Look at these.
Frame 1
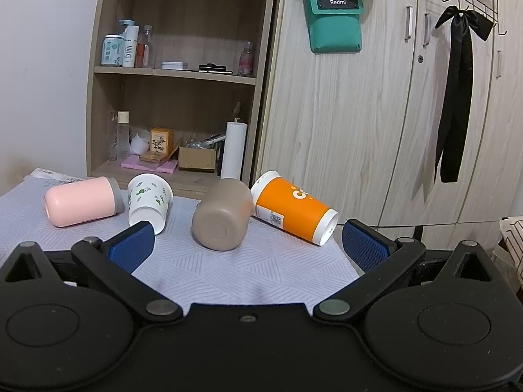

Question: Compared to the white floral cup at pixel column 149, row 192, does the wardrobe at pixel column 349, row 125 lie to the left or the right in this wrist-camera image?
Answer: right

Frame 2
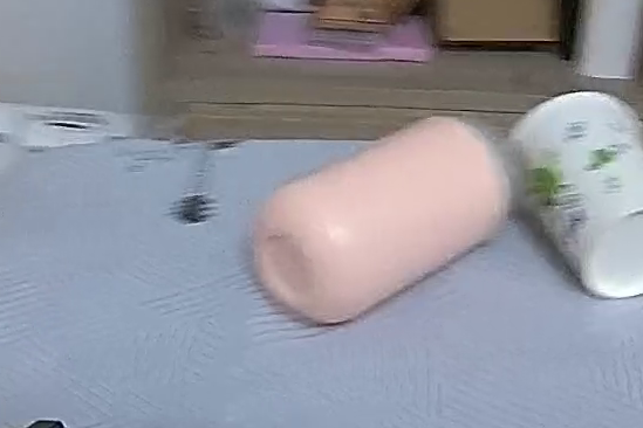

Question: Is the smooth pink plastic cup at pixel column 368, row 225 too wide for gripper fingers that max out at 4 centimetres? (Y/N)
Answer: Y

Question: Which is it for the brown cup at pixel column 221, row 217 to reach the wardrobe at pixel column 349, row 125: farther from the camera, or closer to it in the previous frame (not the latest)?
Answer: farther

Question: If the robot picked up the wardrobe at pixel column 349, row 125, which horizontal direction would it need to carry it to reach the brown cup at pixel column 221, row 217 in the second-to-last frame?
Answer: left

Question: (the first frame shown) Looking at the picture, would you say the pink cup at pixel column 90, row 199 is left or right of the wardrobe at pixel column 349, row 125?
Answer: left

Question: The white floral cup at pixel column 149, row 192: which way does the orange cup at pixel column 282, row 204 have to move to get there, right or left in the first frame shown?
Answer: left

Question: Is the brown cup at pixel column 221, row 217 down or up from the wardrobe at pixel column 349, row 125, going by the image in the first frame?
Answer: down

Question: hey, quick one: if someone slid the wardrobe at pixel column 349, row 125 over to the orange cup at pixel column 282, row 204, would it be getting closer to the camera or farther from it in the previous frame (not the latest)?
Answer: closer

